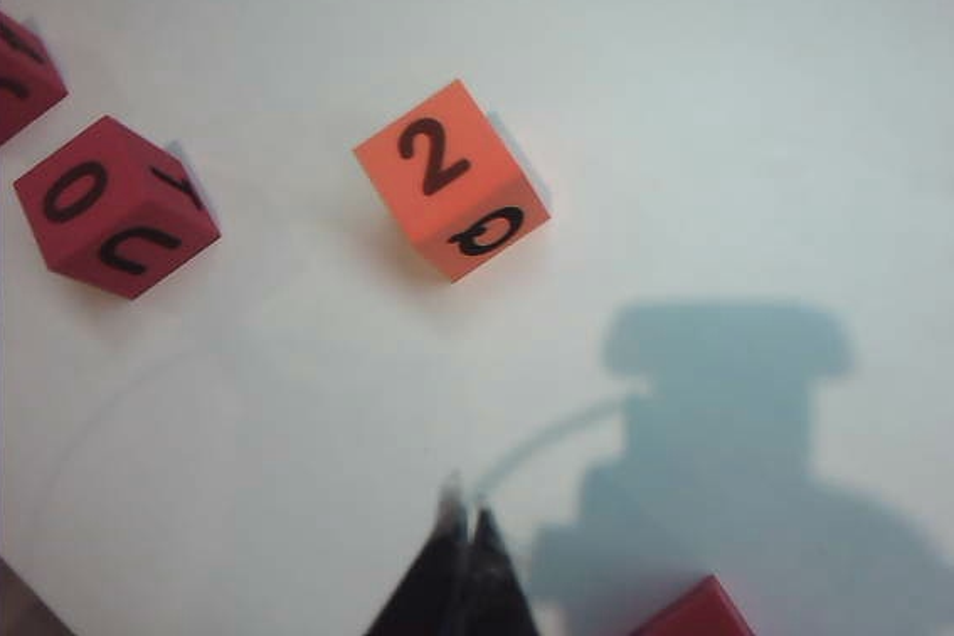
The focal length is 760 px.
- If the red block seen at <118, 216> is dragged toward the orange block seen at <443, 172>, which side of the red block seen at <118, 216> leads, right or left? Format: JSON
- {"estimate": "right"}
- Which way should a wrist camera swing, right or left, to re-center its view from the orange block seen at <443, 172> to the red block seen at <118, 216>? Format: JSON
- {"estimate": "left"}
